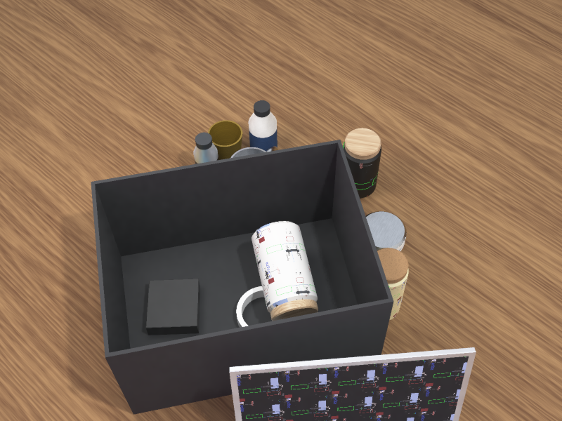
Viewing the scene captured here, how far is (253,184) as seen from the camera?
1260 mm

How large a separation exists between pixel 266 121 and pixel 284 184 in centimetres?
16.0

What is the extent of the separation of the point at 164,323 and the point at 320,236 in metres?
0.324

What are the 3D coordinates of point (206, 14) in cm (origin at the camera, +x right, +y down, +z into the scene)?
(-16.9, -44.7, 172.0)

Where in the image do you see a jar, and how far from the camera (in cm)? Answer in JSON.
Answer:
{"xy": [284, 270], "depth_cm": 120.1}

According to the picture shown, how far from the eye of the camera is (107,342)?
1.021 meters

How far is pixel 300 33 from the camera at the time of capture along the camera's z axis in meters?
1.680

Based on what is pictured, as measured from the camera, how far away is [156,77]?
1.608 meters

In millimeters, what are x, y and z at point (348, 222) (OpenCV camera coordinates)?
(111, 20, 1247)

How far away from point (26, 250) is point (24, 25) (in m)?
0.609

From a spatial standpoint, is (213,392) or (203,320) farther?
(203,320)

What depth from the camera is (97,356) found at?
1246 millimetres

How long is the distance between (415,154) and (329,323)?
1.744 feet

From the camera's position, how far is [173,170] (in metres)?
1.187

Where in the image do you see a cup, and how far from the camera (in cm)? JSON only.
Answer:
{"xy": [226, 137], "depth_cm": 145.7}

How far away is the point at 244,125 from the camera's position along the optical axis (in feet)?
5.015

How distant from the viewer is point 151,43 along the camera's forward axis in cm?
166.7

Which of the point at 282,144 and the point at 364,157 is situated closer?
the point at 364,157

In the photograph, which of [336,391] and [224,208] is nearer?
[336,391]
